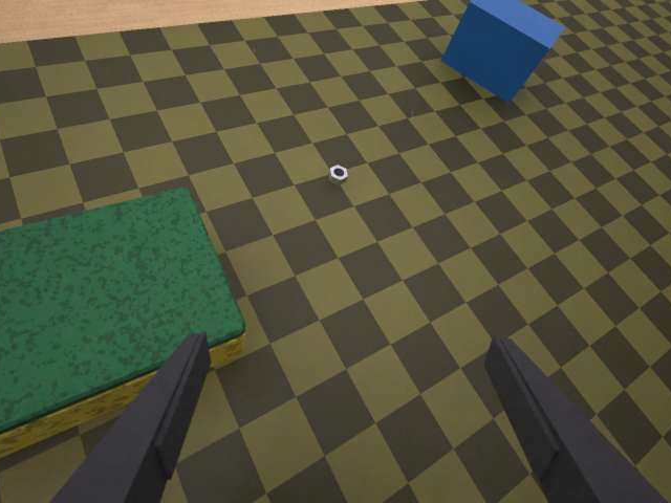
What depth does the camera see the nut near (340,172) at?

About 0.224 m from the camera.

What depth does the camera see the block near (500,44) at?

About 0.277 m from the camera.

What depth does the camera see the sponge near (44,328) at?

About 0.122 m from the camera.

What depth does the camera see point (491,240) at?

About 0.227 m from the camera.

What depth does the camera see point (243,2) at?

About 1.749 m from the camera.

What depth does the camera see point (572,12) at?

About 0.409 m from the camera.

